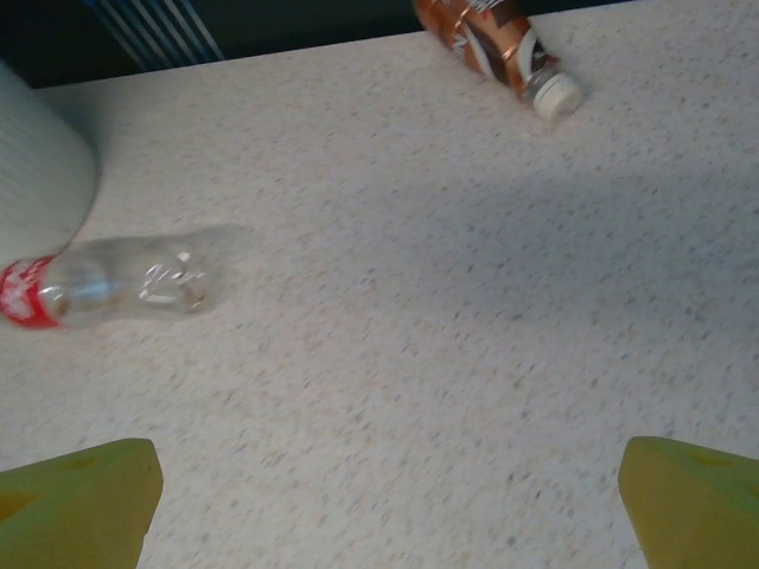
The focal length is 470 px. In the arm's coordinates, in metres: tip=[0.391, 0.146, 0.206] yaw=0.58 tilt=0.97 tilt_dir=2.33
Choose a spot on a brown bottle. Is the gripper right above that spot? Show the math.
Brown bottle: at (498, 40)
Going straight down, the gripper lands at: (480, 506)
Offset right in the picture ≈ 0.053 m
Offset up in the picture ≈ 0.309 m
Picture right, in the arm's axes = (cos(yaw), sin(yaw)) = (cos(0.58), sin(0.58)) = (0.836, 0.548)
Picture up, in the arm's axes = (-sin(yaw), cos(yaw)) = (-0.548, 0.836)
Move = offset right × picture right + offset up × picture up = 0.053 × (0.836, 0.548) + 0.309 × (-0.548, 0.836) = (-0.125, 0.287) m
Goal = tip + move = (0.391, 0.146) + (-0.125, 0.287) = (0.266, 0.433) m
Length of the move = √((-0.125)² + 0.287²) = 0.313 m
Lined up (within 0.02 m)? 0.313 ≥ 0.02, so no
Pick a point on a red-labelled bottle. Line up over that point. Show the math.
Red-labelled bottle: at (108, 286)
Going straight down, the gripper lands at: (480, 506)
Offset right in the picture ≈ -0.250 m
Offset up in the picture ≈ 0.151 m
Picture right, in the arm's axes = (cos(yaw), sin(yaw)) = (cos(0.58), sin(0.58)) = (0.836, 0.548)
Picture up, in the arm's axes = (-sin(yaw), cos(yaw)) = (-0.548, 0.836)
Move = offset right × picture right + offset up × picture up = -0.250 × (0.836, 0.548) + 0.151 × (-0.548, 0.836) = (-0.292, -0.011) m
Goal = tip + move = (0.391, 0.146) + (-0.292, -0.011) = (0.099, 0.135) m
Length of the move = √((-0.292)² + (-0.011)²) = 0.292 m
Lined up before moving (within 0.02 m)? 0.292 ≥ 0.02, so no
